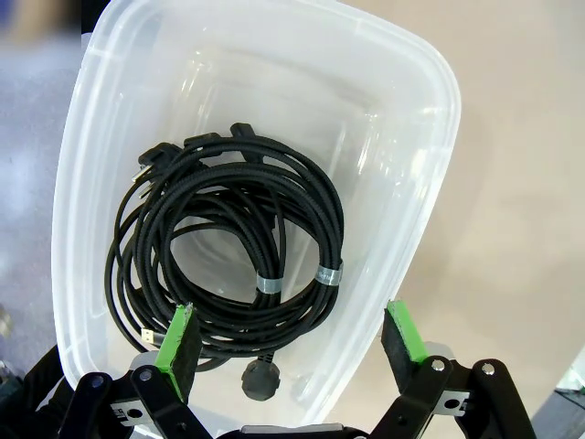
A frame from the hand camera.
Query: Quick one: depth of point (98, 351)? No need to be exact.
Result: The camera is 25 centimeters from point (98, 351).
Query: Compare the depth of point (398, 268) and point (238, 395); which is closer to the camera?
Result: Point (398, 268) is the nearer one.
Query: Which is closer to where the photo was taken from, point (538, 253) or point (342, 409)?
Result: Going with point (538, 253).
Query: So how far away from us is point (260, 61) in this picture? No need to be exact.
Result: Looks like 24 centimeters.
